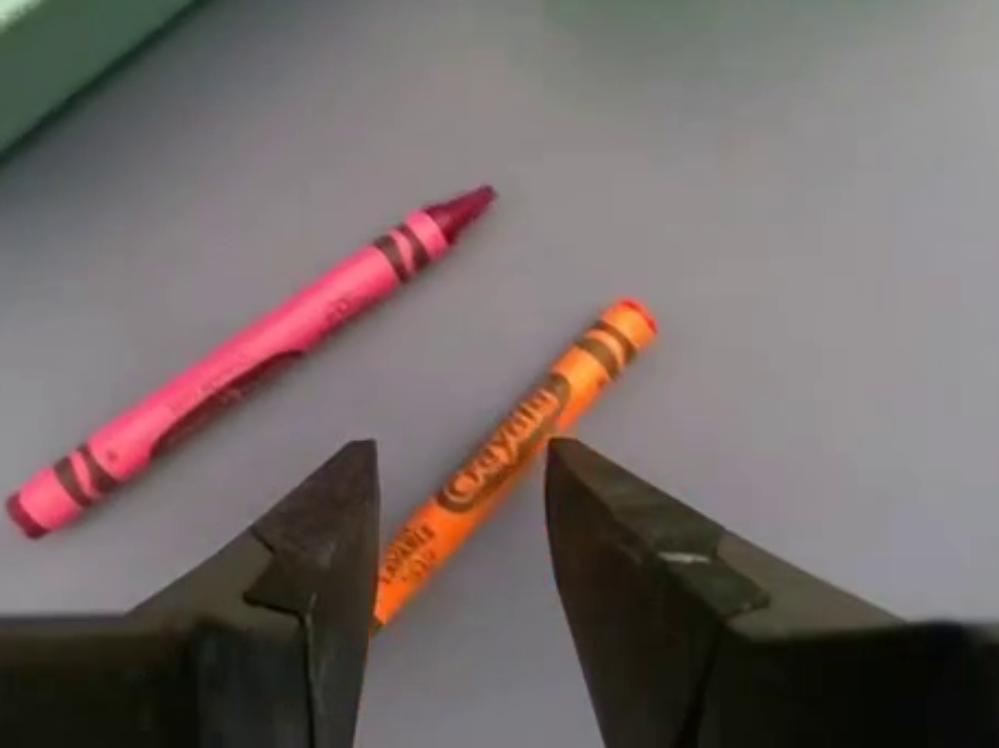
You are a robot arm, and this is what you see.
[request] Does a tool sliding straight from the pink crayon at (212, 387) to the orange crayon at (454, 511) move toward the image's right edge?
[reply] Yes
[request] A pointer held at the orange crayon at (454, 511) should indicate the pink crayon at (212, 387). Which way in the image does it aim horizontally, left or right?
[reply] Left
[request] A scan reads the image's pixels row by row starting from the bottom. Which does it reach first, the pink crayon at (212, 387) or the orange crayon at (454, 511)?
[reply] The orange crayon
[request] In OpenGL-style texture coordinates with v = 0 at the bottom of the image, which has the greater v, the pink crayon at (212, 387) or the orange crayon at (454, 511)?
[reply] The pink crayon
